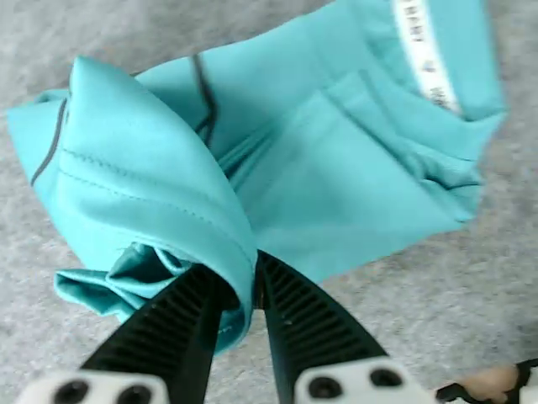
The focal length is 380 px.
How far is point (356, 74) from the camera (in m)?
0.170
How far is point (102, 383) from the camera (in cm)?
7.2
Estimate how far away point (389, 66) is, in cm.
17.0
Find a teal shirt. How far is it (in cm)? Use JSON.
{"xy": [296, 142], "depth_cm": 17.8}
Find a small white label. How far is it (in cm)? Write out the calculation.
Position in the image: (434, 90)
Endpoints: (409, 62), (440, 53)
Span in pixels = sqrt((440 - 409)^2 + (62 - 53)^2) = 32 px
Physical span ≈ 1.5 cm
Depth = focal length * physical span / span in pixels = 380 * 1.5 / 32 = 17.8 cm
